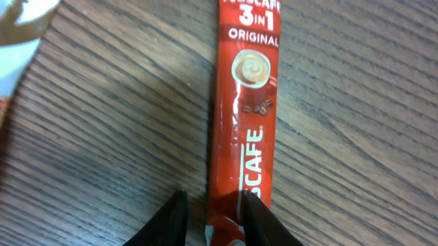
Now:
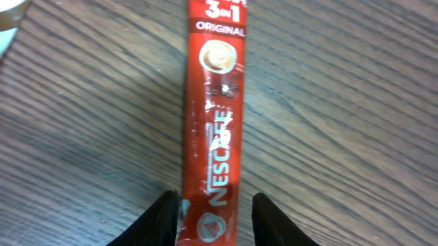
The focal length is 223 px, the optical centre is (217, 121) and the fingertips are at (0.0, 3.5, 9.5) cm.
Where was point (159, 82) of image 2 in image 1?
[188, 97]
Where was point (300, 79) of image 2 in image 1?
[342, 95]
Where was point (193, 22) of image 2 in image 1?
[225, 29]
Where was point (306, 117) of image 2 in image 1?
[349, 136]
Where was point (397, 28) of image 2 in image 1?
out of view
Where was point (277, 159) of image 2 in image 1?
[316, 183]
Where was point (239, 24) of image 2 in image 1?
[273, 33]
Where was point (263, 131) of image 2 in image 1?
[301, 152]
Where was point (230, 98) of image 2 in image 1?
[264, 115]
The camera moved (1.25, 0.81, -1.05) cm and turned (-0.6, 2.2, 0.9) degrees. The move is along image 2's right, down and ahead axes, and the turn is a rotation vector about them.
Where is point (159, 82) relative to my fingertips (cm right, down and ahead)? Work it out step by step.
In image 1: (188, 97)
Lens distortion: small
Corrected for the turn = (188, 97) rotated by (0.6, -2.2, -0.9) degrees = (179, 95)
Parallax in x = 179 − 159 = 20 px
Pixels from centre = 179 − 217 = -38 px
Depth = (focal length × move right − pixels from centre × move ahead) / parallax = (223 × 1.25 − (-38) × (-1.05)) / 20 = (278.75 − 39.9) / 20 = 238.85 / 20 = 11.9 cm
Right of the camera = (x − centre x) × depth / focal length = (159 − 217) × 11.9 / 223 = -3.1 cm
Down from the camera = (y − centre y) × depth / focal length = (82 − 121) × 11.9 / 223 = -2.1 cm
Offset = (right, down, depth) − fingertips = (-3.1, -2.1, 11.9) − (0.0, 3.5, 9.5) = (-3.1, -5.6, 2.4) cm
Between the fingers? no
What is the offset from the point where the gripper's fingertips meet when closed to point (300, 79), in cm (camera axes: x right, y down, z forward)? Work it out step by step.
In image 1: (342, 95)
Lens distortion: small
Corrected for the turn = (342, 95) rotated by (0.6, -2.2, -0.9) degrees = (331, 91)
Parallax in x = 331 − 300 = 31 px
Pixels from centre = 331 − 217 = 114 px
Depth = (focal length × move right − pixels from centre × move ahead) / parallax = (223 × 1.25 − 114 × (-1.05)) / 31 = (278.75 − (-119.7)) / 31 = 398.45 / 31 = 12.9 cm
Right of the camera = (x − centre x) × depth / focal length = (300 − 217) × 12.9 / 223 = 4.8 cm
Down from the camera = (y − centre y) × depth / focal length = (79 − 121) × 12.9 / 223 = -2.4 cm
Offset = (right, down, depth) − fingertips = (4.8, -2.4, 12.9) − (0.0, 3.5, 9.5) = (4.8, -5.9, 3.4) cm
Between the fingers? no
